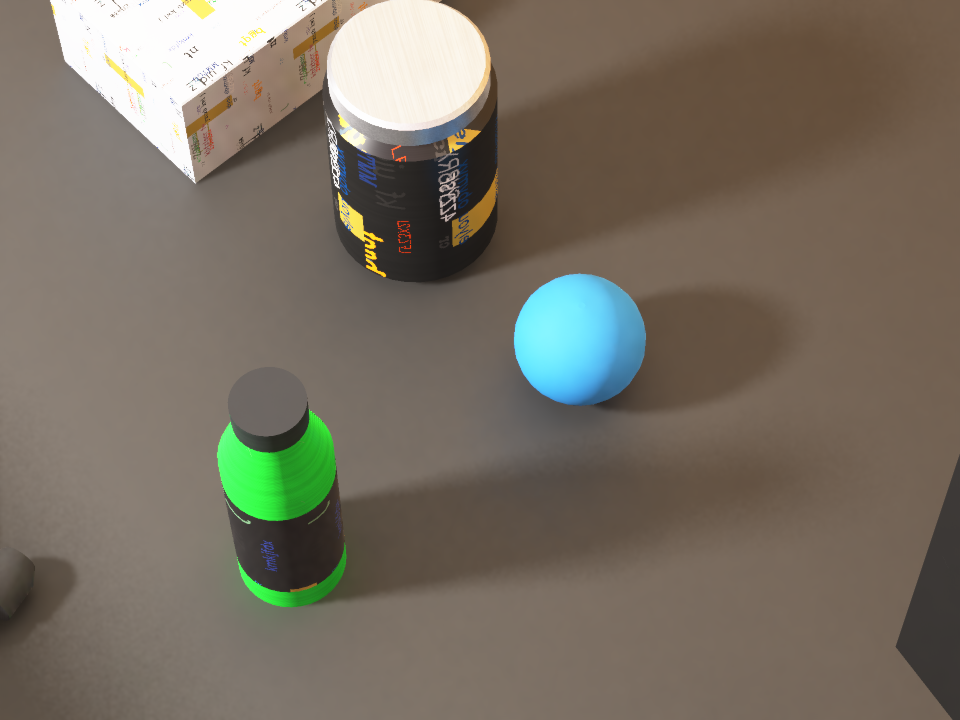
How far into the scene is the bottle near 281,490, counting from the camera?

982 mm

distance camera the ball near 580,339

1071 mm

From this vantage point, how far off is pixel 166,21?

1145 mm

Depth of pixel 758,268 from the viewer?

1150 mm

How far are the bottle near 281,490 and the jar near 412,139 from each other?

164 mm

Please estimate how far the ball near 580,339 lies from pixel 259,543.

162 mm

